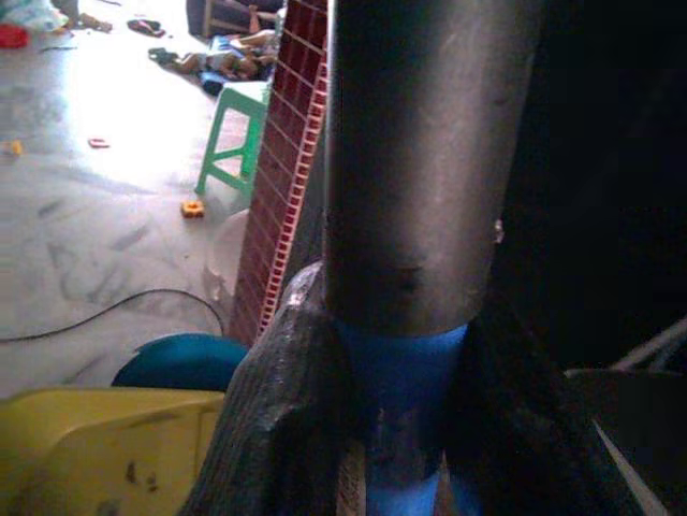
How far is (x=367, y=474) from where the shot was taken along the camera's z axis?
0.078 metres

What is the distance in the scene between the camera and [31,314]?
3.461ft

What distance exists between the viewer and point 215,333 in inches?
45.17

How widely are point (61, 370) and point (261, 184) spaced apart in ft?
1.998

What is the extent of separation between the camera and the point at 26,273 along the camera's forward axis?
1.154 meters

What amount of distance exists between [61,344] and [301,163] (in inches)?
29.12

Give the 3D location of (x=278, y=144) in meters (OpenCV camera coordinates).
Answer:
(-0.113, -0.189, 0.782)

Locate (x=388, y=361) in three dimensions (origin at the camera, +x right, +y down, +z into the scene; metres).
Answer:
(0.007, 0.016, 0.064)

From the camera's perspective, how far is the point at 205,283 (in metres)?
1.258

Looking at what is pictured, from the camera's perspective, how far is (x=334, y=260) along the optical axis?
0.209ft

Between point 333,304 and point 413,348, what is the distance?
0.013m

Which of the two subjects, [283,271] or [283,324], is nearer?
[283,324]

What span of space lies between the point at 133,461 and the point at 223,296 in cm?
66.7

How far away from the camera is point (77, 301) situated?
1119 mm

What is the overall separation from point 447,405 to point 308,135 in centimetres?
65.8

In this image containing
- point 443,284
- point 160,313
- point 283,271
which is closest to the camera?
point 443,284

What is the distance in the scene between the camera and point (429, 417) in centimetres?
7.1

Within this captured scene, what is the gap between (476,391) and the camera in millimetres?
62

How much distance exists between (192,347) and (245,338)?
0.192m

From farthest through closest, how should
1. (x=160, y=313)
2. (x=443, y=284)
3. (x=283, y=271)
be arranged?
(x=160, y=313), (x=283, y=271), (x=443, y=284)

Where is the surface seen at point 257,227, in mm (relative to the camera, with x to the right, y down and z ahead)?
(-173, -47, 897)

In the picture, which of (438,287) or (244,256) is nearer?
(438,287)
